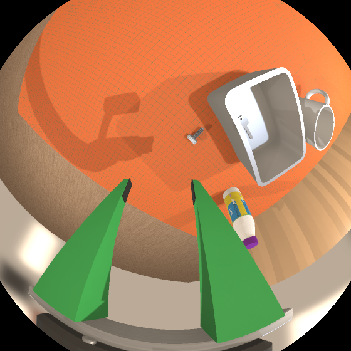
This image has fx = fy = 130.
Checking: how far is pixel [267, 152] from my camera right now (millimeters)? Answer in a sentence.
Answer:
Along the camera's viewing axis, pixel [267, 152] is 196 millimeters out.
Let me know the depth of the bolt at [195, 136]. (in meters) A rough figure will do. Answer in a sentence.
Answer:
In this image, the depth of the bolt at [195, 136] is roughly 0.20 meters.
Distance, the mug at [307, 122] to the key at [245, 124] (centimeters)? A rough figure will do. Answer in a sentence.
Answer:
The segment joining the mug at [307, 122] and the key at [245, 124] has a length of 12 centimeters.
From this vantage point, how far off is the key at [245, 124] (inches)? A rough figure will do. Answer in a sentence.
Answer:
The camera sees the key at [245, 124] at a depth of 7 inches.
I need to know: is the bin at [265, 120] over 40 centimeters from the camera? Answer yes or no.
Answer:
no
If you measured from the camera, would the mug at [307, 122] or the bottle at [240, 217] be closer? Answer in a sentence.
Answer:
In the depth comparison of the mug at [307, 122] and the bottle at [240, 217], the closer one is the mug.
